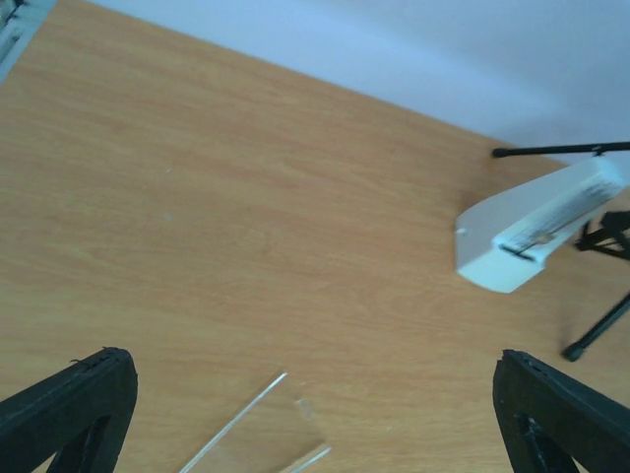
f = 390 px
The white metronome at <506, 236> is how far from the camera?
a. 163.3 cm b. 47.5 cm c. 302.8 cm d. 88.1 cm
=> b
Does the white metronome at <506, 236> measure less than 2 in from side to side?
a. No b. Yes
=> a
